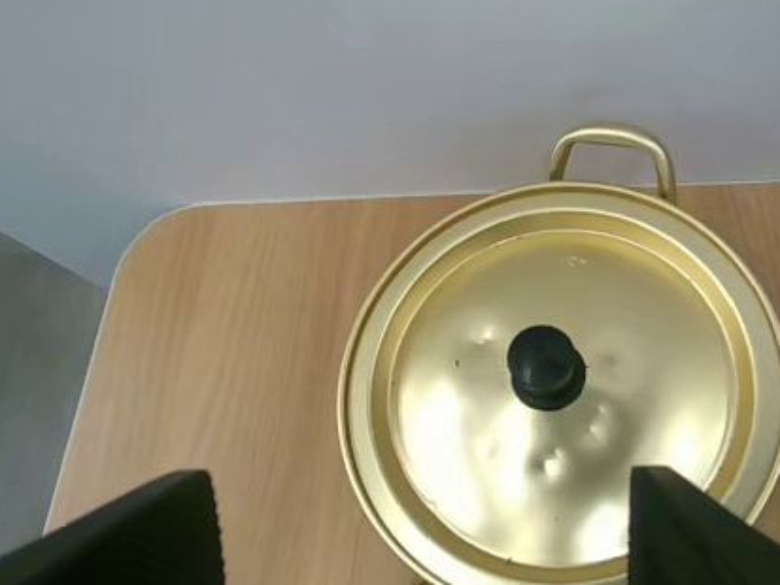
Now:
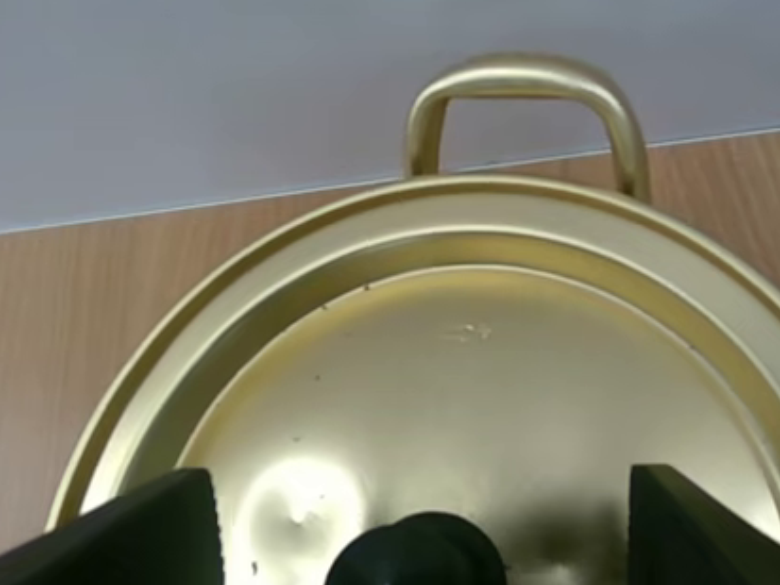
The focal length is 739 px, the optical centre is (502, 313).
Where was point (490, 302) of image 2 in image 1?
[586, 249]
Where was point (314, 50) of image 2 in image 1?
[497, 110]
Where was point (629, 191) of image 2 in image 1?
[664, 197]
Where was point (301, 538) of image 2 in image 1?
[481, 351]
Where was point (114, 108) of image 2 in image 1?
[373, 131]
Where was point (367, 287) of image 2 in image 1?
[519, 236]
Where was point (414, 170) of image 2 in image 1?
[551, 178]
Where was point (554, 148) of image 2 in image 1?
[624, 179]
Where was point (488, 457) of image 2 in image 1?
[580, 322]
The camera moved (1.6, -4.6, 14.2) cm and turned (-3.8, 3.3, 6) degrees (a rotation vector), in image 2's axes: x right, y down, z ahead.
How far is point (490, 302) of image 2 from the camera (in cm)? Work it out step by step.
In image 1: (586, 249)
Lens distortion: small
Corrected for the turn = (586, 249) rotated by (3.8, -3.3, -6) degrees = (534, 193)
Disparity in y = 193 − 302 = -109 px
Pixels from centre = 193 − 313 = -120 px
Depth = (focal length × move down − pixels from centre × move ahead) / disparity = (739 × (-4.6) − (-120) × 14.2) / (-109) = (-3399.4 − (-1704)) / (-109) = -1695.4 / (-109) = 15.6 cm
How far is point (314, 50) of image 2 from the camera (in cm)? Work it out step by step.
In image 1: (497, 110)
Lens distortion: small
Corrected for the turn = (497, 110) rotated by (3.8, -3.3, -6) degrees = (430, 60)
Disparity in x = 430 − 314 = 116 px
Pixels from centre = 430 − 502 = -72 px
Depth = (focal length × move right − pixels from centre × move ahead) / disparity = (739 × 1.6 − (-72) × 14.2) / 116 = (1182.4 − (-1022.4)) / 116 = 2204.8 / 116 = 19.0 cm
